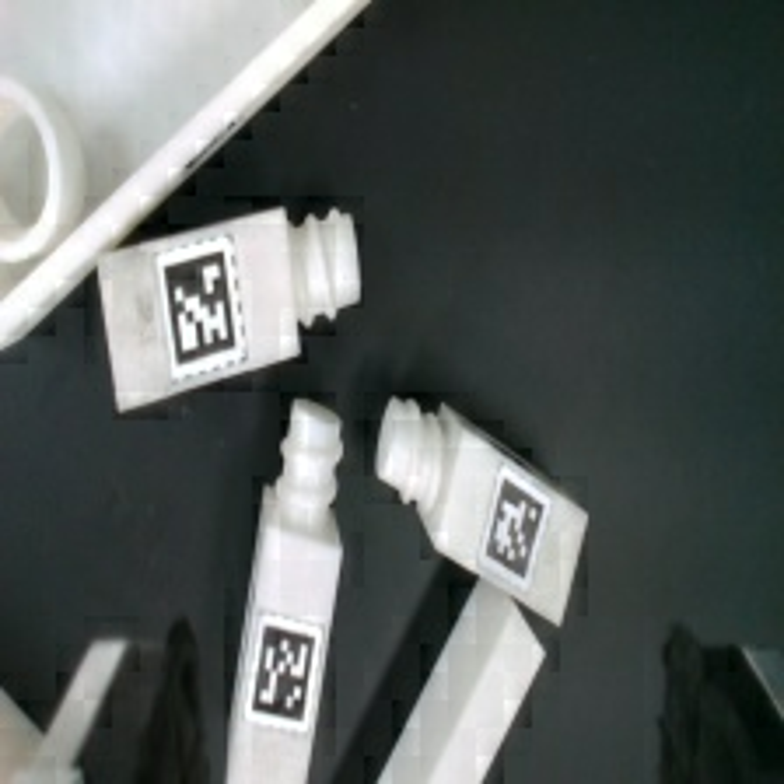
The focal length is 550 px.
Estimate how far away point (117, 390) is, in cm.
18.8
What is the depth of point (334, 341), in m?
0.235
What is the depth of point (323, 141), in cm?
22.5
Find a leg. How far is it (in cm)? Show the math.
Location: (295, 614)
Opposite edges: (249, 589), (335, 601)
Size in pixels = sqrt((335 - 249)^2 + (601 - 589)^2) = 87 px
True size: about 3.3 cm
Distance = focal length * true size / size in pixels = 550 * 3.3 / 87 = 20.9 cm
